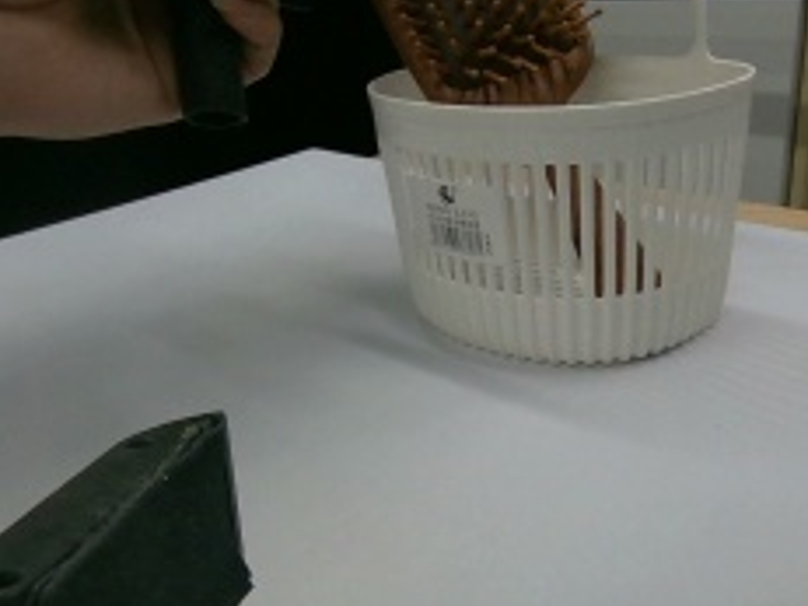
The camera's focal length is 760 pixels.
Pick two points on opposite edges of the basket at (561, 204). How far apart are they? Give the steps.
True span ≈ 14.1 cm
Edge pixels: (405, 252), (744, 142)
Apparent span = √((744 − 405)² + (252 − 142)²) = 356 px
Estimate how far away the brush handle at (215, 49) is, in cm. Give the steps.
True span ≈ 2.3 cm
Edge pixels: (177, 54), (239, 47)
Apparent span = √((239 − 177)² + (54 − 47)²) = 62 px
Depth = focal length × true span / apparent span = 760 × 2.3 / 62 = 28.2 cm
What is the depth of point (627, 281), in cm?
28.6
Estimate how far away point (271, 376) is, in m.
0.318
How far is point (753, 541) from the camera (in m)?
0.214
